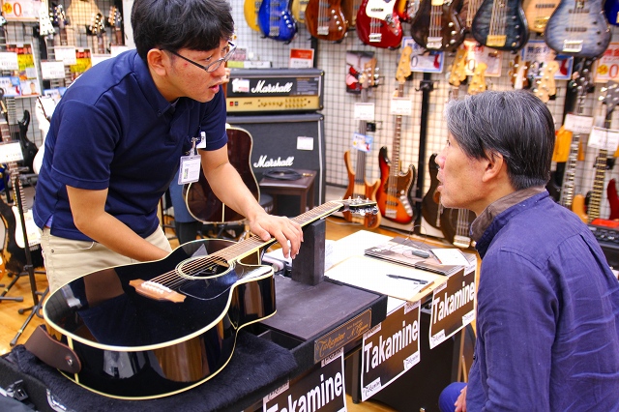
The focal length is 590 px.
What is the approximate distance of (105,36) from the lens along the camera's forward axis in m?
4.86

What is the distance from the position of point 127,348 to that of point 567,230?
2.90ft

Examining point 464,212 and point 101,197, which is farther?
point 464,212

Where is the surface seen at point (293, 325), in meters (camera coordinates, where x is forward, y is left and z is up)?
(1.55, 0.04, -0.31)

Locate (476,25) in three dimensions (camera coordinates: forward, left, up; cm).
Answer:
(409, -115, 125)

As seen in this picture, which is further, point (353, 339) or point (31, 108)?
point (31, 108)

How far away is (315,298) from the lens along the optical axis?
1.73 meters

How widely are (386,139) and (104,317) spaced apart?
3970mm

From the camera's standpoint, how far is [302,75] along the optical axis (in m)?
4.66

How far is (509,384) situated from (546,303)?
6.4 inches

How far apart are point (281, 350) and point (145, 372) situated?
1.17 feet

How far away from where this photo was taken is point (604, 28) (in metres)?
3.68

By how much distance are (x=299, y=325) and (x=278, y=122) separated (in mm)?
3229

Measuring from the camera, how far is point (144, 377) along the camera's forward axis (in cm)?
117

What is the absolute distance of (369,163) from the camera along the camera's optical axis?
16.8 ft

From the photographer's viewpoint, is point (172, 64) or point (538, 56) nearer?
point (172, 64)

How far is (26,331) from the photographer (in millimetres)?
3309

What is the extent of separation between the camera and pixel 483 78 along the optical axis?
167 inches

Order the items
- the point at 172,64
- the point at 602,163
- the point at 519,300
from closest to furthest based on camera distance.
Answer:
1. the point at 519,300
2. the point at 172,64
3. the point at 602,163

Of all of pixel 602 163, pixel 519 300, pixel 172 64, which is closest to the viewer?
pixel 519 300

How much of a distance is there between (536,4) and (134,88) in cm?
327

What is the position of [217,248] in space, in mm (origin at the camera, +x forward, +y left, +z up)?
(1657, 258, -118)

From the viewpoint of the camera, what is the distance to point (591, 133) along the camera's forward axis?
3.91 metres
